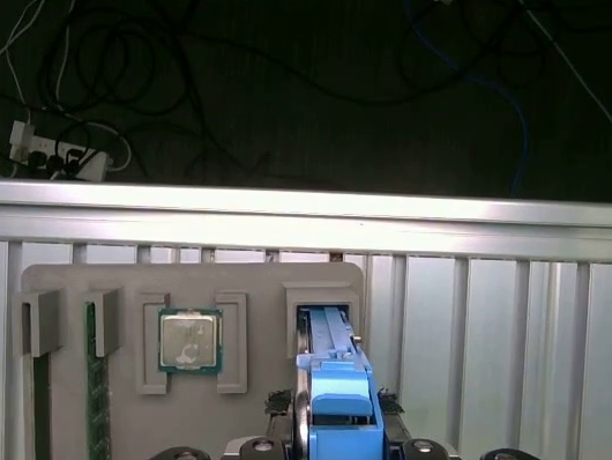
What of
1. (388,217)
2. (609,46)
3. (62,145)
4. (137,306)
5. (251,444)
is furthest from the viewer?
(609,46)

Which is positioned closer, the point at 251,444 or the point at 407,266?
the point at 251,444

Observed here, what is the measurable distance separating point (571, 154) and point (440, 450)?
47.92 inches

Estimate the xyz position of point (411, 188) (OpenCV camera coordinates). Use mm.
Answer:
(256, -99, 1112)

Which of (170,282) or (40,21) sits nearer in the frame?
(170,282)

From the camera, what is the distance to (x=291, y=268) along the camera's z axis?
27.6 centimetres

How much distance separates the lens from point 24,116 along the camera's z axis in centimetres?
107.1

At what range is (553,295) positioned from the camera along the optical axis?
0.289 m

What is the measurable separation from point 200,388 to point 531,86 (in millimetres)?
1135

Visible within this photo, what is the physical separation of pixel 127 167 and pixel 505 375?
3.255ft

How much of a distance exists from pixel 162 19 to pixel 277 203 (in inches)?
38.62

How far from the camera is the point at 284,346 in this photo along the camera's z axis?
27.5cm

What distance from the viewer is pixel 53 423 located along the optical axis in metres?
0.268

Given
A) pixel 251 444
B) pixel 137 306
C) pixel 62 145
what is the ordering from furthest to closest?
pixel 62 145 → pixel 137 306 → pixel 251 444

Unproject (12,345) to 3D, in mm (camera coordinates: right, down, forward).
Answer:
(-179, 70, 273)

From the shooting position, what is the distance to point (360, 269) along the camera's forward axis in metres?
0.279

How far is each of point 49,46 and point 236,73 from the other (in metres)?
0.449

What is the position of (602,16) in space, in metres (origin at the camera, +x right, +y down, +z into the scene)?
(0.722, -0.519, 1.119)

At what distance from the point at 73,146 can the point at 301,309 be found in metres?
1.003

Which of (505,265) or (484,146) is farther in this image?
(484,146)

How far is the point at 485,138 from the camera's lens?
1116mm

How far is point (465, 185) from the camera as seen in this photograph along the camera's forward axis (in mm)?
1119

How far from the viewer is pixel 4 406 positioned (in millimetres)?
273
